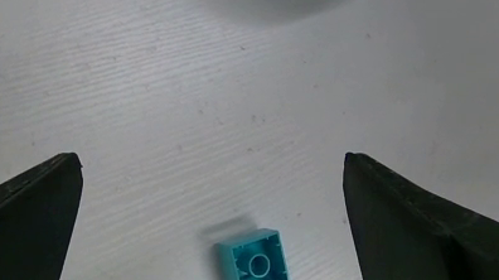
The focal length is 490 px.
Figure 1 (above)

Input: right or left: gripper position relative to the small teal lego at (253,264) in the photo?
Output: left
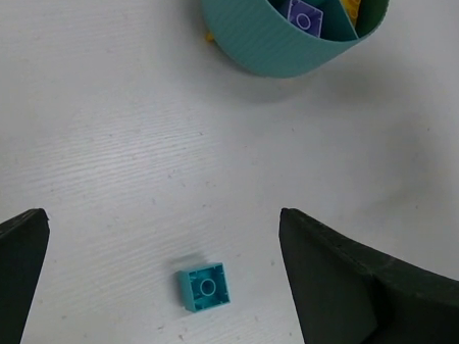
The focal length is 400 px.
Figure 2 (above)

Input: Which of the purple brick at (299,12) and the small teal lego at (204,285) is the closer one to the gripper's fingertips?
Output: small teal lego
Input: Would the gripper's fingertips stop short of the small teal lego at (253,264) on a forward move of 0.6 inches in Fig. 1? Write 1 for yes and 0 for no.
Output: 1
